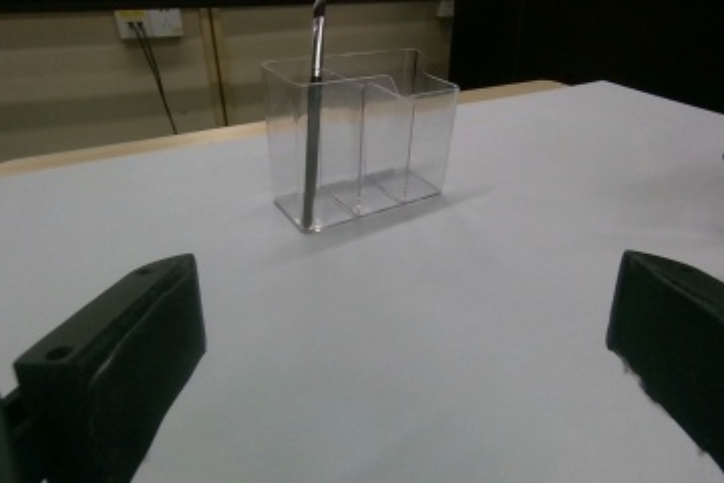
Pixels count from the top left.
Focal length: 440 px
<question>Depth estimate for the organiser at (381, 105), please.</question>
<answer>27.6 cm.</answer>
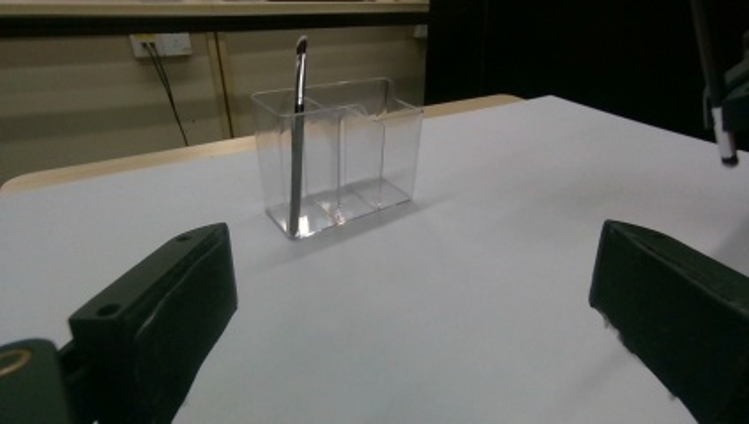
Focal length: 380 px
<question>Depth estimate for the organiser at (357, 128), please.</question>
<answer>28.3 cm.</answer>
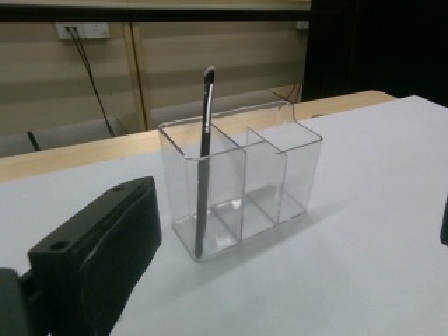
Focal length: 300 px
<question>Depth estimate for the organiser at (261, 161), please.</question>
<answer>23.1 cm.</answer>
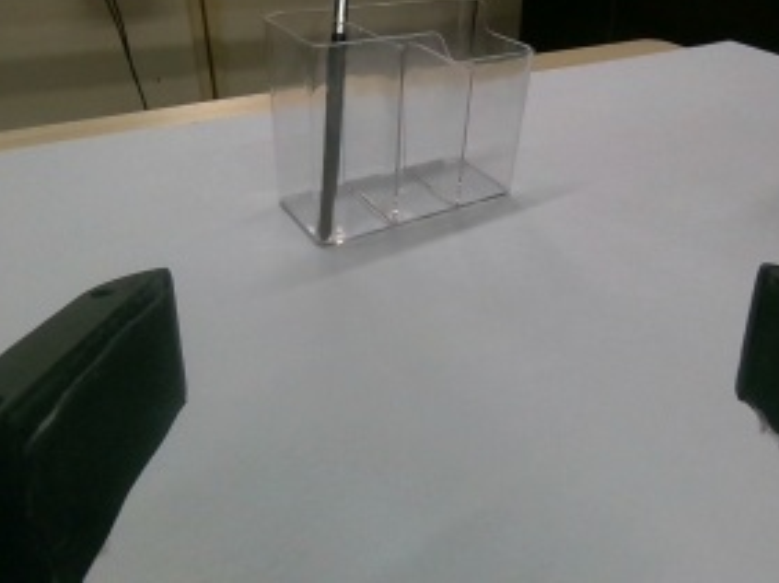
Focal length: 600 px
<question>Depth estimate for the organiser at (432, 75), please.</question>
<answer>28.0 cm.</answer>
